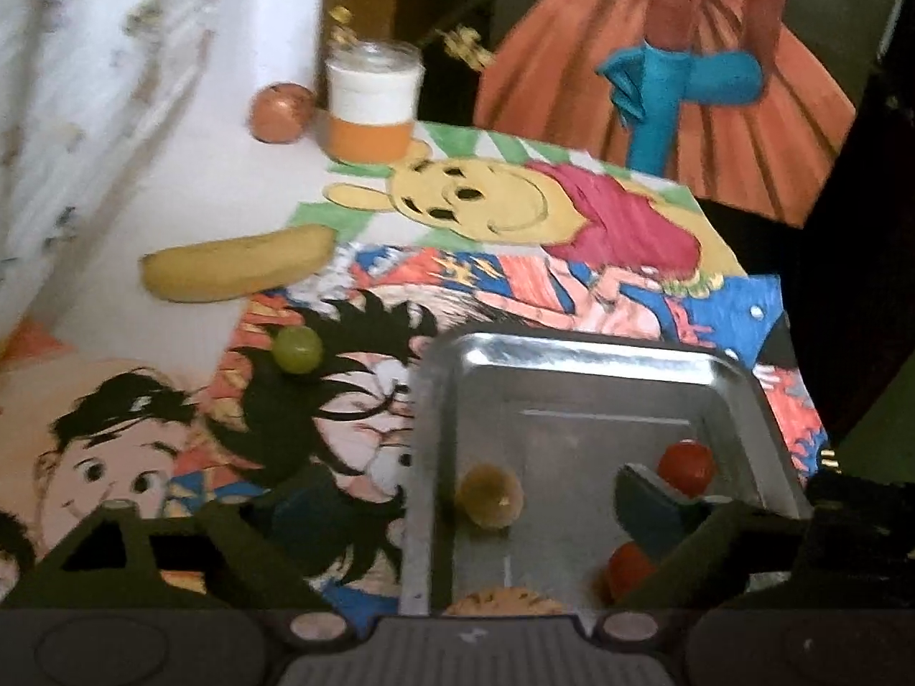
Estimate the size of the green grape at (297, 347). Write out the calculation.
Physical size ≈ 2.6 cm
Edges: (297, 326), (297, 375)
Size in pixels = 375 - 326 = 49 px
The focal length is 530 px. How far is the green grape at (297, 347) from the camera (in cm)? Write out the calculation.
Distance from the camera = focal length × physical size / size in pixels = 530 × 2.6 / 49 = 28.1 cm
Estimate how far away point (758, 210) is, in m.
0.80
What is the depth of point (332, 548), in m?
0.21
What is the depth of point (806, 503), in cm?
23.6
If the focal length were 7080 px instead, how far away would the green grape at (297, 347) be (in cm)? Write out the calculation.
Distance from the camera = focal length × physical size / size in pixels = 7080 × 2.6 / 49 = 375.7 cm
